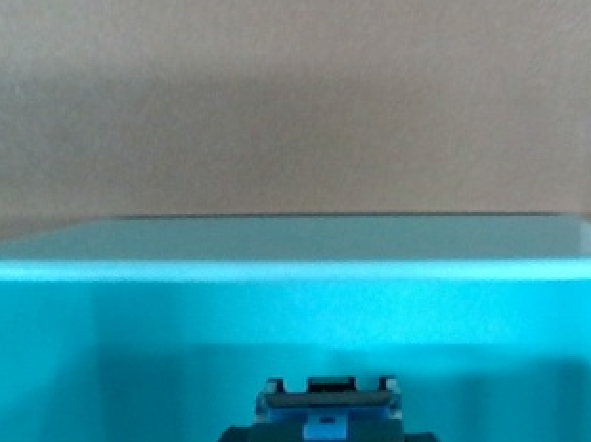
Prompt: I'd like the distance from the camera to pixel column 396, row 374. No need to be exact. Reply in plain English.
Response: Pixel column 396, row 374 sits about 0.19 m away.

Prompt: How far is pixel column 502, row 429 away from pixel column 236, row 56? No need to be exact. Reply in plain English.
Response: I'd say 0.12 m.

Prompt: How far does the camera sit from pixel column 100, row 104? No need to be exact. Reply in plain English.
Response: Roughly 0.19 m.

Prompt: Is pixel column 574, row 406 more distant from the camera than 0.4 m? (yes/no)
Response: no

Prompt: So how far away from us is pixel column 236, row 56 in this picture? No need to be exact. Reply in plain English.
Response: It's roughly 0.18 m from the lens.

